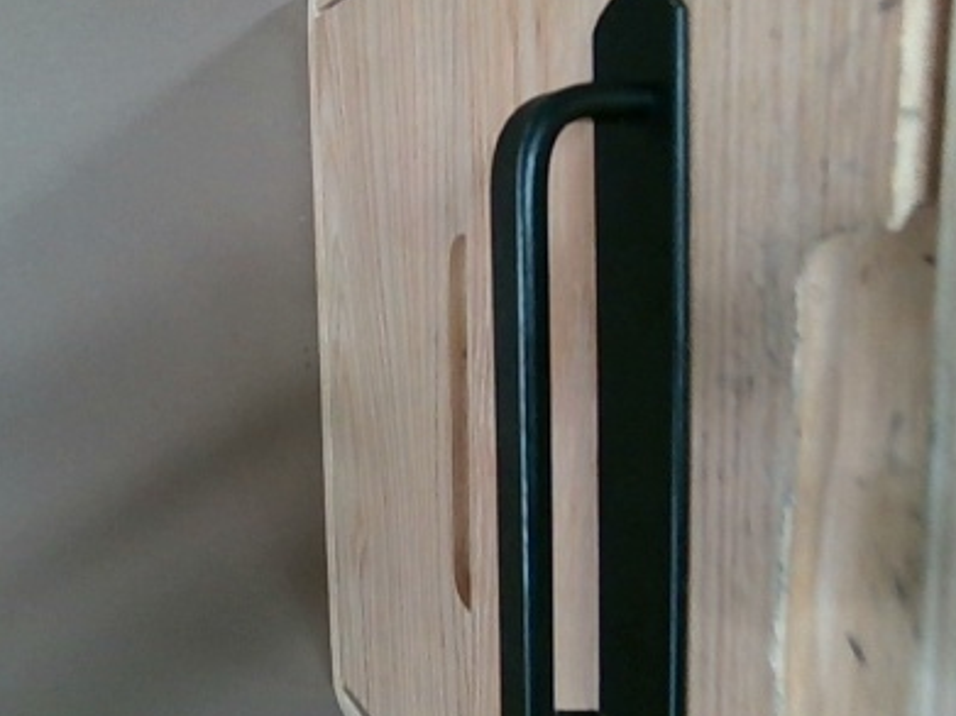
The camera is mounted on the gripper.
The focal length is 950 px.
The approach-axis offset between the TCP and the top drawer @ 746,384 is 1.4 centimetres.
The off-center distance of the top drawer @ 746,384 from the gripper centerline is 8.6 centimetres right.
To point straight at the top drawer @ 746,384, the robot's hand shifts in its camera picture up.
